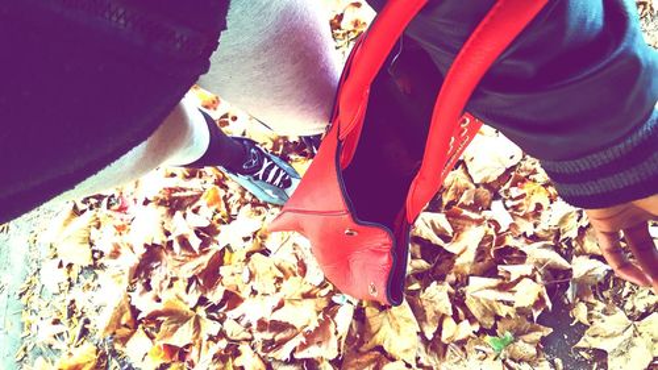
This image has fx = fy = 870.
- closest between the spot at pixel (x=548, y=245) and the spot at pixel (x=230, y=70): The spot at pixel (x=230, y=70).
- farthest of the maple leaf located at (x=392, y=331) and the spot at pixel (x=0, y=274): The spot at pixel (x=0, y=274).
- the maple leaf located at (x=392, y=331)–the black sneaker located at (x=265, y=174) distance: 1.5 feet.
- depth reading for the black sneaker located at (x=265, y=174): 6.4 feet.
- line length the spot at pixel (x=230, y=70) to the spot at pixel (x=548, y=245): 2.6 feet.
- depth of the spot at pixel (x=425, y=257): 6.1 feet.
